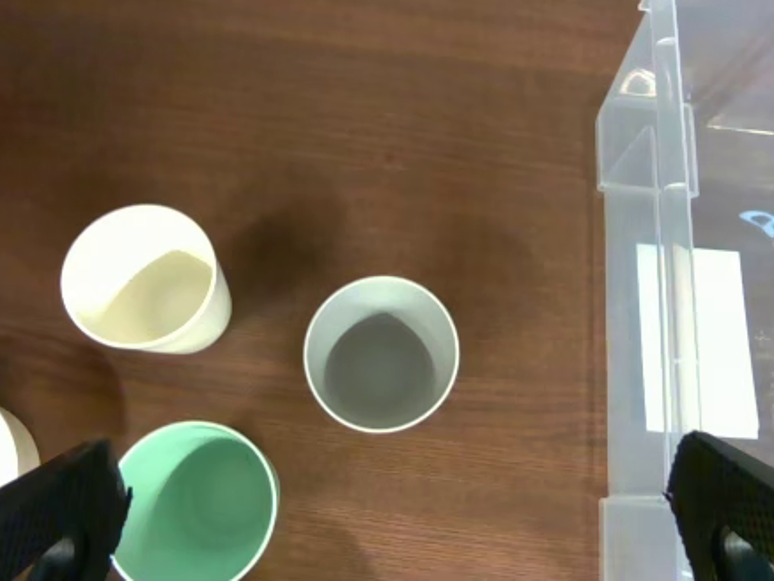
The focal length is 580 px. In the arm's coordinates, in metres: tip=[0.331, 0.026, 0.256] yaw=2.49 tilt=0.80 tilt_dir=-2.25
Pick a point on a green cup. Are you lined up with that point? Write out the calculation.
Green cup: at (195, 468)
Spot straight below the gripper: (386, 466)
Gap right in the image ~ -0.110 m
Gap up in the image ~ -0.002 m
Image right, in the arm's axes = (cos(yaw), sin(yaw)) = (cos(2.49), sin(2.49)) = (-0.795, 0.606)
Image up, in the arm's axes = (-sin(yaw), cos(yaw)) = (-0.606, -0.795)
Move = gap right * image right + gap up * image up = -0.110 * (-0.795, 0.606) + (-0.002) * (-0.606, -0.795) = (0.089, -0.065) m
Target = tip + move = (0.331, 0.026) + (0.089, -0.065) = (0.420, -0.039) m
Distance to move = sqrt(0.089**2 + (-0.065)**2) = 0.110 m
Lined up (within 0.02 m)? 0.110 >= 0.02, so no
